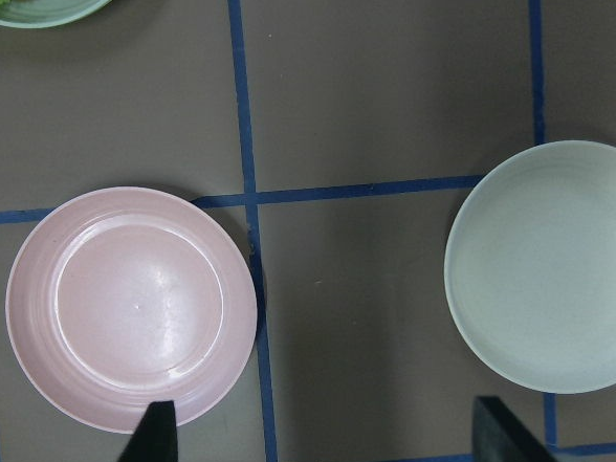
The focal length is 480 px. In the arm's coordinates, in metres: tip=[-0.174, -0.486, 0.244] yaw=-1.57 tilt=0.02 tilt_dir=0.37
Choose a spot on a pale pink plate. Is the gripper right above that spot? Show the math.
Pale pink plate: at (130, 293)
Going straight down, the gripper lands at: (300, 277)
Error right in the picture ≈ -0.145 m
Error up in the picture ≈ -0.012 m
Picture right, in the arm's axes = (cos(yaw), sin(yaw)) = (cos(-1.57), sin(-1.57)) = (0.001, -1.000)
Picture up, in the arm's axes = (-sin(yaw), cos(yaw)) = (1.000, 0.001)
Move = error right × picture right + error up × picture up = -0.145 × (0.001, -1.000) + (-0.012) × (1.000, 0.001) = (-0.012, 0.145) m
Goal = tip + move = (-0.174, -0.486) + (-0.012, 0.145) = (-0.186, -0.341) m
Distance to move = √((-0.012)² + 0.145²) = 0.145 m
Lined up (within 0.02 m)? 0.145 ≥ 0.02, so no
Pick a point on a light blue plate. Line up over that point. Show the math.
Light blue plate: at (77, 0)
Going straight down, the gripper lands at: (300, 277)
Error right in the picture ≈ -0.176 m
Error up in the picture ≈ 0.226 m
Picture right, in the arm's axes = (cos(yaw), sin(yaw)) = (cos(-1.57), sin(-1.57)) = (0.001, -1.000)
Picture up, in the arm's axes = (-sin(yaw), cos(yaw)) = (1.000, 0.001)
Move = error right × picture right + error up × picture up = -0.176 × (0.001, -1.000) + 0.226 × (1.000, 0.001) = (0.226, 0.176) m
Goal = tip + move = (-0.174, -0.486) + (0.226, 0.176) = (0.052, -0.310) m
Distance to move = √(0.226² + 0.176²) = 0.286 m
Lined up before moving (within 0.02 m)? 0.286 ≥ 0.02, so no
